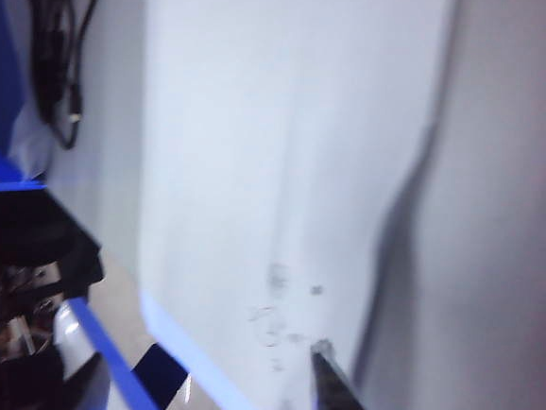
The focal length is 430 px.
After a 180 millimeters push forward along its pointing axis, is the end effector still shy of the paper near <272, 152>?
no

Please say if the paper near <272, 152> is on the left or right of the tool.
That's right.

